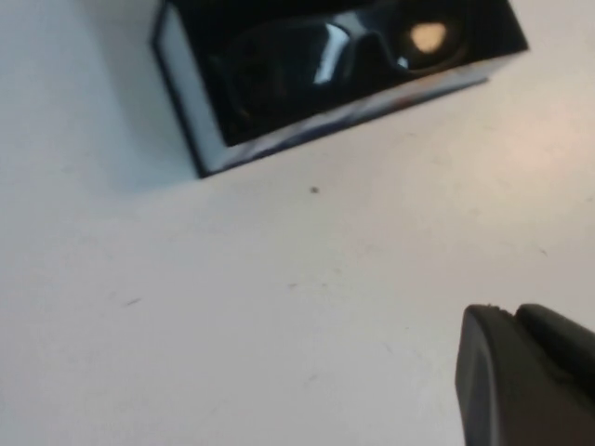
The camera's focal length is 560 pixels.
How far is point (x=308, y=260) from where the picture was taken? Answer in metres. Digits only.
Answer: 0.23
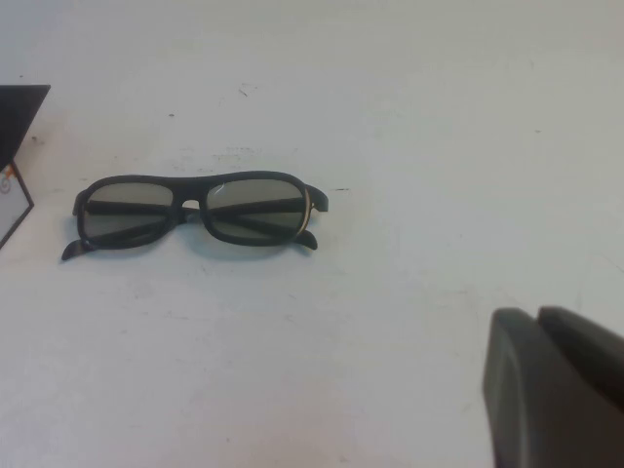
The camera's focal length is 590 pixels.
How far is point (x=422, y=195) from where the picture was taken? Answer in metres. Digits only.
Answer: 0.39
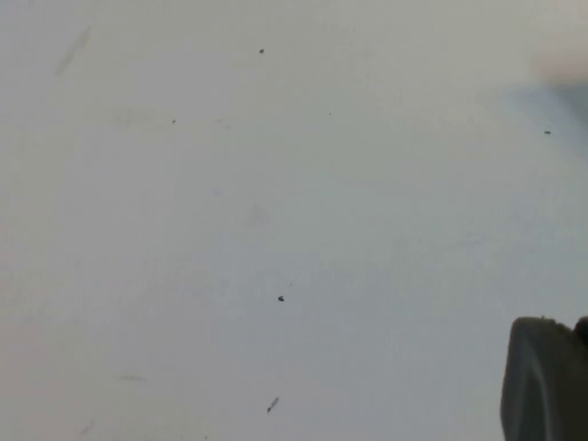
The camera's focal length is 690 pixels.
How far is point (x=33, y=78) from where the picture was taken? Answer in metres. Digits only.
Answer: 0.50
